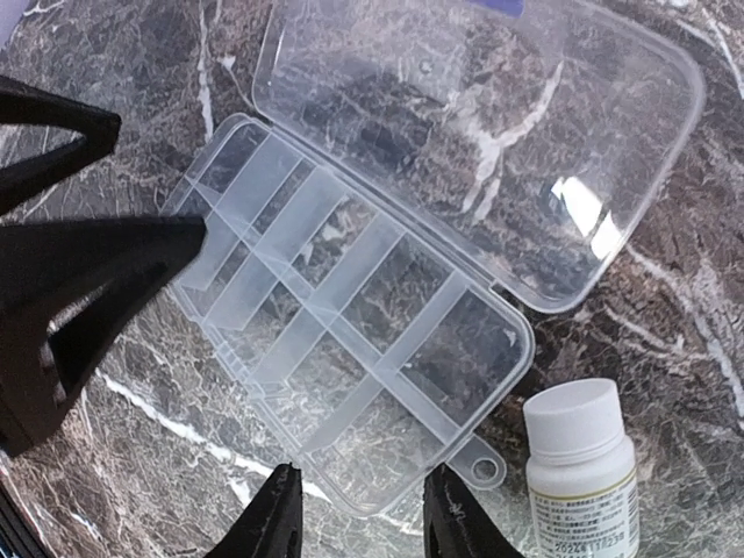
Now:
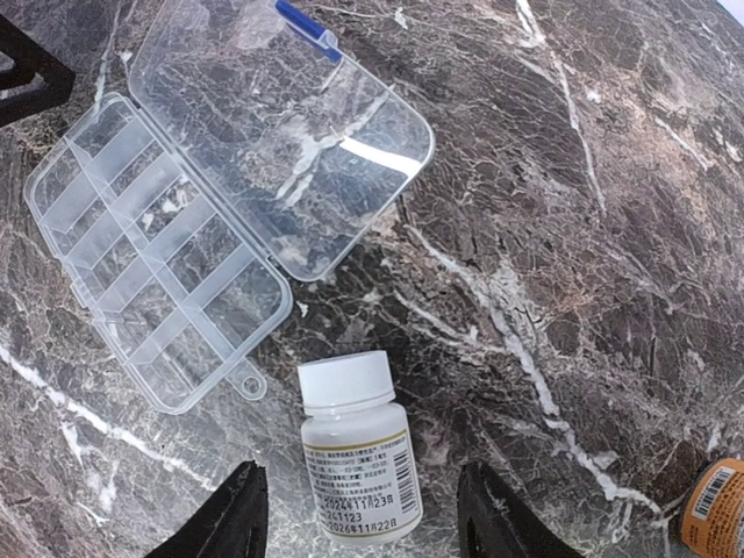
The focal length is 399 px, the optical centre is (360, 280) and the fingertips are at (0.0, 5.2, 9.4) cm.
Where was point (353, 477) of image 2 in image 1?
[591, 523]
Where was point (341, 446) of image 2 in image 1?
[581, 495]
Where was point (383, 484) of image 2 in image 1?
[617, 523]
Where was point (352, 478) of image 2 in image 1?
[590, 523]
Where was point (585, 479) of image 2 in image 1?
out of view
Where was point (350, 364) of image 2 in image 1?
[589, 408]
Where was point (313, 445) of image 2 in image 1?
[549, 495]
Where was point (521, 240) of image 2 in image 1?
[716, 234]
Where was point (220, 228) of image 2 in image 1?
[401, 252]
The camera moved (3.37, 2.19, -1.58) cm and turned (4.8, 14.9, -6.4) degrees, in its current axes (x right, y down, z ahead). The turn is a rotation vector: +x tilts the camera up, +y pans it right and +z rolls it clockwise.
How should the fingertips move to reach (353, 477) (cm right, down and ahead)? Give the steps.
In image 1: (591, 523)
Lens distortion: too large to triangulate
Estimated depth: about 10.3 cm
Right of the camera: about -0.2 cm
Down from the camera: about 5.6 cm
From the fingertips = (right, down, depth) - fingertips = (-0.2, 5.6, 10.3) - (0.0, 5.2, 9.4) = (-0.2, 0.4, 0.9) cm
Between the fingers? maybe
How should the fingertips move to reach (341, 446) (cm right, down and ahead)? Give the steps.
In image 1: (581, 495)
Lens distortion: too large to triangulate
Estimated depth: about 10.5 cm
Right of the camera: about -0.6 cm
Down from the camera: about 4.7 cm
From the fingertips = (right, down, depth) - fingertips = (-0.6, 4.7, 10.5) - (0.0, 5.2, 9.4) = (-0.6, -0.5, 1.1) cm
Between the fingers? maybe
